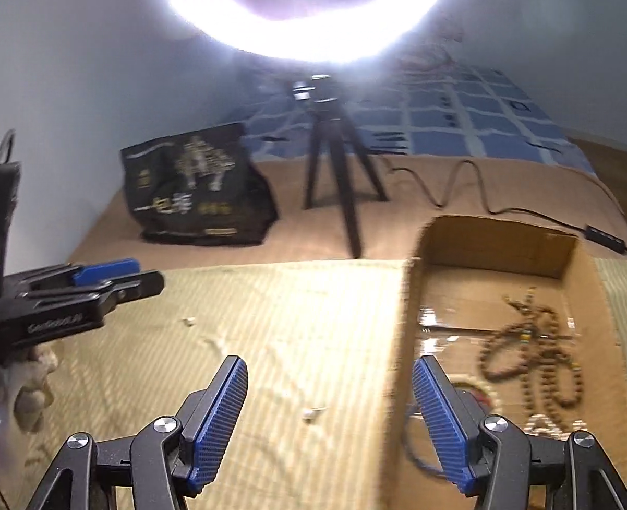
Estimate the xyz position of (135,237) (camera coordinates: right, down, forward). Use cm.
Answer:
(-30.5, -3.4, 49.2)

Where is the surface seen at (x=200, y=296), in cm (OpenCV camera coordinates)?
(-13.3, 4.7, 35.9)

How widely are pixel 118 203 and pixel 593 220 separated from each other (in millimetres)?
874

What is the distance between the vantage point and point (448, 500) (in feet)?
0.516

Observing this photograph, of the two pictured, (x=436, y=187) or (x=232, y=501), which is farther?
(x=436, y=187)

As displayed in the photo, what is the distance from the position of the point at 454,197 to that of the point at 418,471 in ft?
1.150

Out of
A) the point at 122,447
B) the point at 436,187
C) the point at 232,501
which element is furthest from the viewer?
the point at 436,187

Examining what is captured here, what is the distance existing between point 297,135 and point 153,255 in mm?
408

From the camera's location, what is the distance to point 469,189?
417mm

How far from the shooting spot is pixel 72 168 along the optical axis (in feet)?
1.670

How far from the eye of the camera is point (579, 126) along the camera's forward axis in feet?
3.735

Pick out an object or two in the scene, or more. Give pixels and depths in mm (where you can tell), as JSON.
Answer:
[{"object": "cardboard box", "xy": [401, 358], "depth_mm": 204}, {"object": "blue ring", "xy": [413, 448]}]

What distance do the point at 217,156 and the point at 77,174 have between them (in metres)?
0.402

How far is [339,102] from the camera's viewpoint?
31.0 cm

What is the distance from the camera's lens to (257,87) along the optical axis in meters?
1.057

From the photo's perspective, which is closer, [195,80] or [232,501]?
[232,501]

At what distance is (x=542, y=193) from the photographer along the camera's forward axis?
0.387 m

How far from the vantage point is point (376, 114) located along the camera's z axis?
73.8 centimetres
